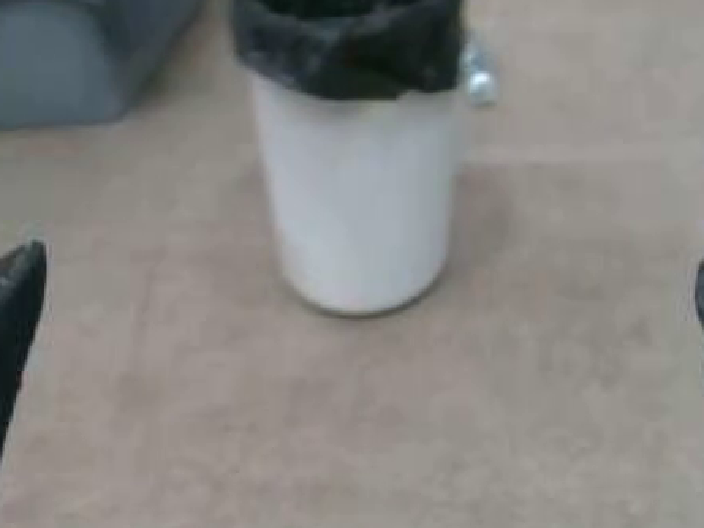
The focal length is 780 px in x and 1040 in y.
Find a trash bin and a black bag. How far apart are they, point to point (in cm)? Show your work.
Trash bin: pixel (369, 79), depth ~ 70.3 cm
Black bag: pixel (315, 32), depth ~ 69.2 cm
Gap in the image plane ~ 5.7 cm
Depth gap = 70.3 - 69.2 = 1.1 cm
Straight-line distance = sqrt(gap in the image plane**2 + depth gap**2) = sqrt(5.7**2 + 1.1**2) = 5.8 cm
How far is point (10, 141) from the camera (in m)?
1.273
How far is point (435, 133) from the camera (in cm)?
77.2
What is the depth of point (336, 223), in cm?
79.4
